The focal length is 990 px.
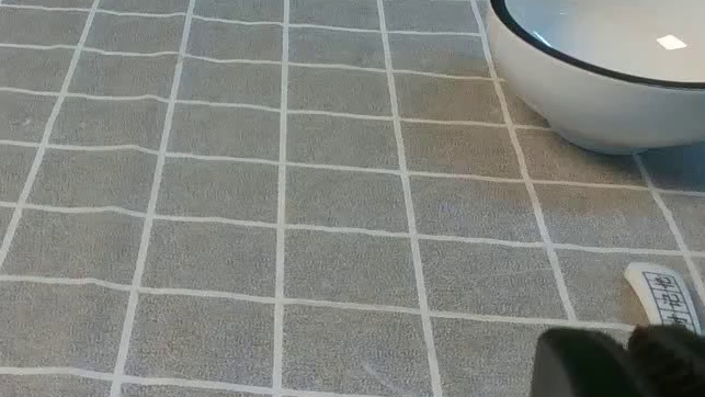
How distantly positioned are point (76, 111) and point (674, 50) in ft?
0.84

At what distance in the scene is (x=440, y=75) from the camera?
0.46 m

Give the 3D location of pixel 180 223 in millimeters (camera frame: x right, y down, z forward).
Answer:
(-62, 9, 355)

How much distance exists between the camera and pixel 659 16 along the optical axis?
1.463 feet

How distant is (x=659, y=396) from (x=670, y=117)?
290 mm

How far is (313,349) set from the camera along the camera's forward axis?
1.033 ft

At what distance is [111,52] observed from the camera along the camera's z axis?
1.468 ft

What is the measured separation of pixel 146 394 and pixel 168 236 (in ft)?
0.24

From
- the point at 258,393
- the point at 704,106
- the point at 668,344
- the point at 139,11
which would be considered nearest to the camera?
the point at 668,344

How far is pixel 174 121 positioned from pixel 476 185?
125mm

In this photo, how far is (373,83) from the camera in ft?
1.47

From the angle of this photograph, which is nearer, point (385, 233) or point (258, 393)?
point (258, 393)

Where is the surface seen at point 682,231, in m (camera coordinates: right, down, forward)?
(0.120, 0.012, 0.386)

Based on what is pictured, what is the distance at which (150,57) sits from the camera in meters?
0.45

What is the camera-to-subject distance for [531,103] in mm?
406

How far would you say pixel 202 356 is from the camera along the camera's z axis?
1.005 ft

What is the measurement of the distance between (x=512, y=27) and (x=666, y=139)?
0.07 m

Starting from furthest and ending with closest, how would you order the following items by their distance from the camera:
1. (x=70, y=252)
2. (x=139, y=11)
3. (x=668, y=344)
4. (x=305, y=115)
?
(x=139, y=11) > (x=305, y=115) > (x=70, y=252) > (x=668, y=344)

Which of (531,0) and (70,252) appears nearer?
(70,252)

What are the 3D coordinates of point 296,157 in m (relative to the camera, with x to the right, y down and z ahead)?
(-0.022, -0.016, 0.397)

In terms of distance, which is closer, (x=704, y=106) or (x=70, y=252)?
(x=70, y=252)

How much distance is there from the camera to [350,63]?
1.511ft

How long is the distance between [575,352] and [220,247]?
0.25 meters
